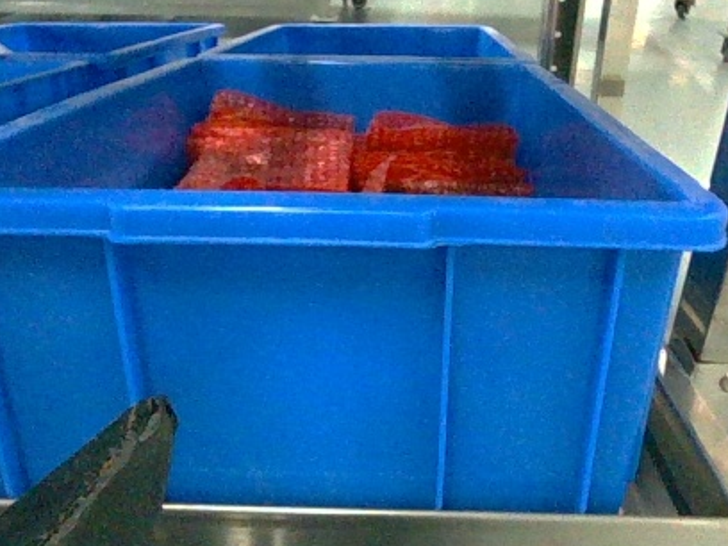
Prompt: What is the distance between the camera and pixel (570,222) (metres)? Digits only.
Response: 0.262

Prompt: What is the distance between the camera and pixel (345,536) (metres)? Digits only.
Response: 0.329

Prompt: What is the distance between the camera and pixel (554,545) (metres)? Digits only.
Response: 0.324

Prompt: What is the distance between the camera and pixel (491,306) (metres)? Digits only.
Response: 0.288

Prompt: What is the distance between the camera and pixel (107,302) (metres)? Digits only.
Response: 0.299

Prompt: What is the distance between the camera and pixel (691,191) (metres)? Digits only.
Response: 0.292

